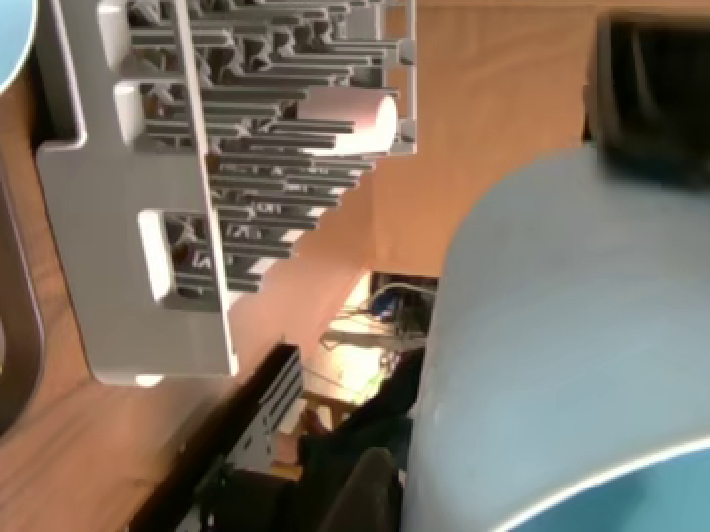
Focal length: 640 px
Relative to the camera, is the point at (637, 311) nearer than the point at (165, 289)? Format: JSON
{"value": true}
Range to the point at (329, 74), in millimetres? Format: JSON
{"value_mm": 578}
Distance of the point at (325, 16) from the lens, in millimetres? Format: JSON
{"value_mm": 495}
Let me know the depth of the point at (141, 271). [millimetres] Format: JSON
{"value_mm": 380}
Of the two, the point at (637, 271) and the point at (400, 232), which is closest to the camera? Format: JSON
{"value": "point at (637, 271)"}
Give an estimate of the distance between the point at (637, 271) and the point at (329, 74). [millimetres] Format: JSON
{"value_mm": 530}
